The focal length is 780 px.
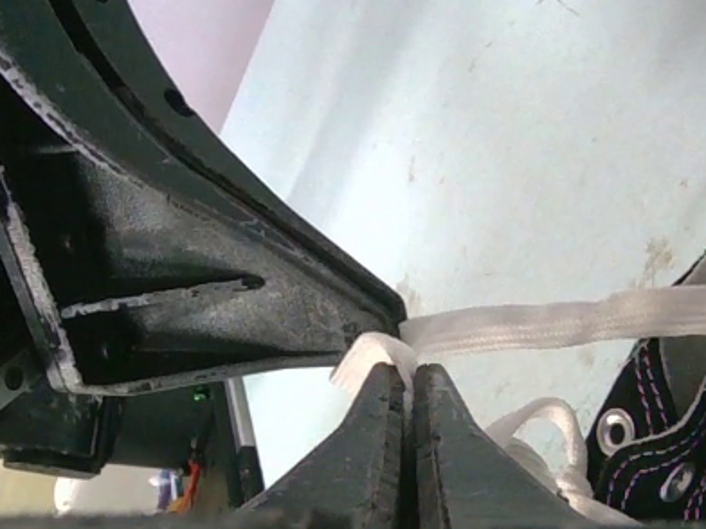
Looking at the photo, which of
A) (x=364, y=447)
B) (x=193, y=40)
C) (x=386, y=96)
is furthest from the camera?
(x=193, y=40)

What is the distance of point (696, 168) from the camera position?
0.227 m

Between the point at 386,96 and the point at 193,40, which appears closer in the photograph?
the point at 386,96

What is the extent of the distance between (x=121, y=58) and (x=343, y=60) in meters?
0.319

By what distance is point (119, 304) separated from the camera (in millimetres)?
192

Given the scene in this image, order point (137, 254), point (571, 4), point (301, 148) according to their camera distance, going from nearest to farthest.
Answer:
point (137, 254), point (571, 4), point (301, 148)

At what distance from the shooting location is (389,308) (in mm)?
187

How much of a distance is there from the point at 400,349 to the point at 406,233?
22.0 cm

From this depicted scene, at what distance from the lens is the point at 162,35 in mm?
697

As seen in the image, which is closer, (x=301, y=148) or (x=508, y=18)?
(x=508, y=18)

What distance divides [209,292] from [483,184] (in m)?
0.169

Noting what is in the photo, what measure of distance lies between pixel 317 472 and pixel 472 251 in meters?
0.240

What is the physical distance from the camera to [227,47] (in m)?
0.714

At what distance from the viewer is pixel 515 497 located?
3.14 inches

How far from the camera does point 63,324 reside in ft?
0.624

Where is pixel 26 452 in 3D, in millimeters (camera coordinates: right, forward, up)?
(-191, 467, -111)

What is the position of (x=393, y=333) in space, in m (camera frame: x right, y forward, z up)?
(0.010, 0.182, -0.016)

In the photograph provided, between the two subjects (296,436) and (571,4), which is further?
(296,436)

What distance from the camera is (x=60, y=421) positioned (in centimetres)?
47.6

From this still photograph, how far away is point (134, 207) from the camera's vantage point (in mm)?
186

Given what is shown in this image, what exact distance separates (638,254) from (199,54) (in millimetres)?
558

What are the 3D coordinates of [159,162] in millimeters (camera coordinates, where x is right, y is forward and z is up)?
(-44, 181, 23)

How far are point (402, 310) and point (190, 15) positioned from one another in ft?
1.883
